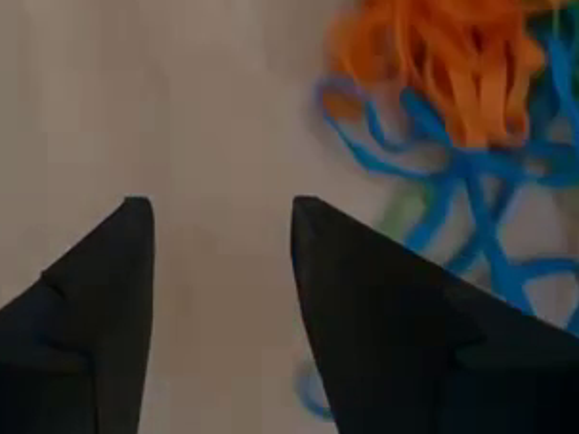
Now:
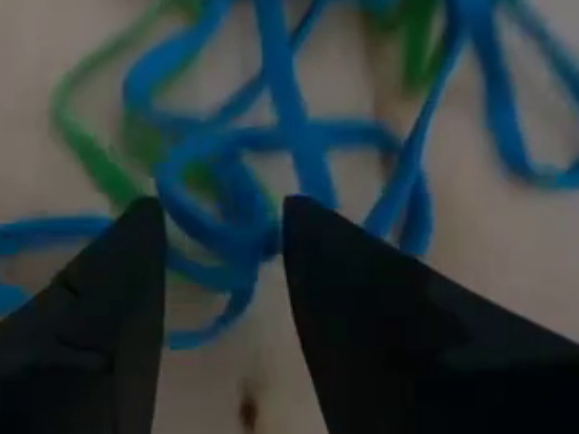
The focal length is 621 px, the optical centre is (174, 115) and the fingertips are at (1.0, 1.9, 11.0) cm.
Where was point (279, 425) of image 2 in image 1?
out of view
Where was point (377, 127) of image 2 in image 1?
[569, 259]
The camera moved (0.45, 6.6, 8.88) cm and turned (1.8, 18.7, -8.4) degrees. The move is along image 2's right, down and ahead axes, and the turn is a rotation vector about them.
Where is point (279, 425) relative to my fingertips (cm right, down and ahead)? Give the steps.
In image 1: out of view, so can't triangulate
Depth ≈ 12.5 cm
Right of the camera = (x - centre x) × depth / focal length = (279 - 174) × 12.5 / 621 = 2.1 cm
Down from the camera = (y - centre y) × depth / focal length = (425 - 115) × 12.5 / 621 = 6.2 cm
Offset = (right, down, depth) - fingertips = (2.1, 6.2, 12.5) - (1.0, 1.9, 11.0) = (1.1, 4.3, 1.5) cm
Between the fingers? no
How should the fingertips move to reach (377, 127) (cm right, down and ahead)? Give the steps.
In image 1: (569, 259)
Lens distortion: small
Without the rotation = (569, 259) rotated by (-1.8, -18.7, 8.4) degrees = (306, 296)
Parallax in y = 296 - 127 = 169 px
Pixels from centre = 296 - 115 = 181 px
Depth = (focal length × move down - pixels from centre × move ahead) / parallax = (621 × 6.6 - 181 × 8.88) / 169 = (4098.6 - 1607.28) / 169 = 2491.32 / 169 = 14.7 cm
Right of the camera = (x - centre x) × depth / focal length = (377 - 174) × 14.7 / 621 = 4.8 cm
Down from the camera = (y - centre y) × depth / focal length = (127 - 115) × 14.7 / 621 = 0.3 cm
Offset = (right, down, depth) - fingertips = (4.8, 0.3, 14.7) - (1.0, 1.9, 11.0) = (3.8, -1.6, 3.7) cm
Between the fingers? no
